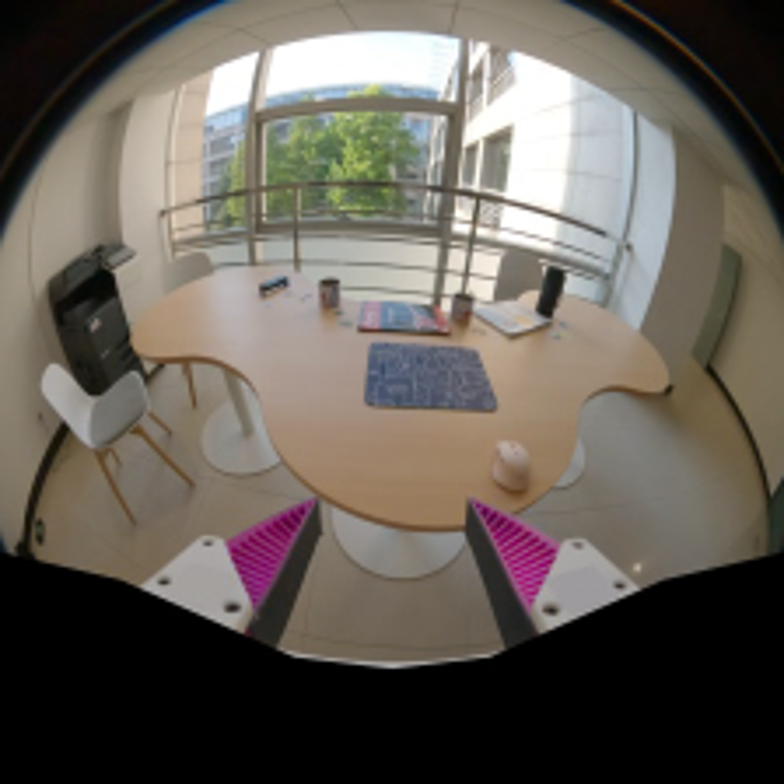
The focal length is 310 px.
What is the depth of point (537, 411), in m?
0.677
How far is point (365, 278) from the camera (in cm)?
232.0
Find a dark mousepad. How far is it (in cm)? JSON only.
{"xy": [432, 376], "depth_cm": 74.7}
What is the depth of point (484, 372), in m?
0.774
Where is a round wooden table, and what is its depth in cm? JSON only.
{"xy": [299, 404], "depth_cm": 64.5}
